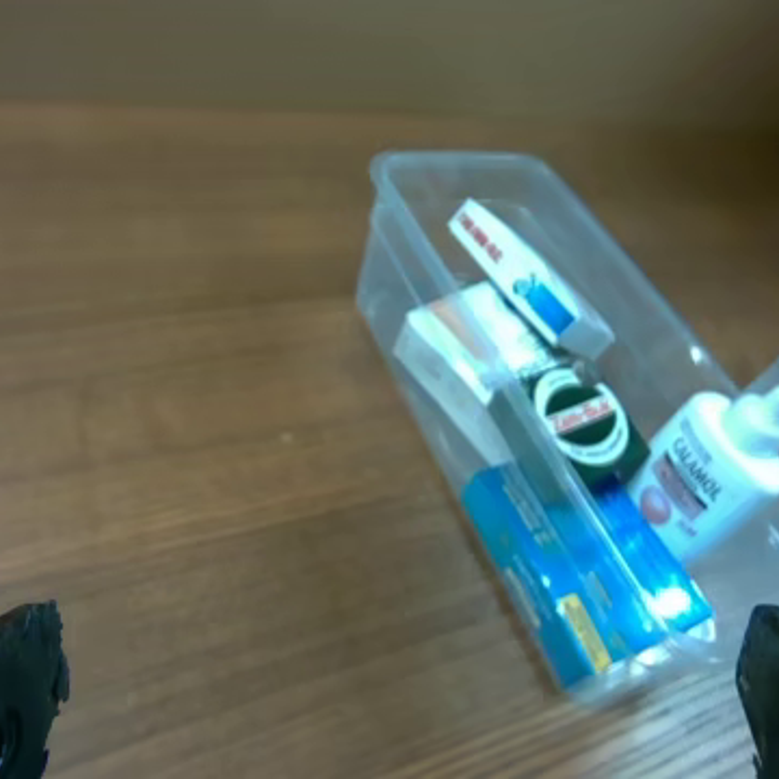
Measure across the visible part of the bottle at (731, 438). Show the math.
Physical size: about 6.0 cm
Endpoints: (695, 394), (777, 495)
Apparent size = sqrt((777 - 695)^2 + (495 - 394)^2) = 130 px
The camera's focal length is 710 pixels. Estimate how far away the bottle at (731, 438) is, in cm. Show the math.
Distance = focal length * physical size / apparent size = 710 * 6.0 / 130 = 32.8 cm
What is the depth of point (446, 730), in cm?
31.0
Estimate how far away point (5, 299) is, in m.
0.397
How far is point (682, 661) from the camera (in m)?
0.341
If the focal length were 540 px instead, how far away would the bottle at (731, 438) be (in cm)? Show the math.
Distance = focal length * physical size / apparent size = 540 * 6.0 / 130 = 24.9 cm
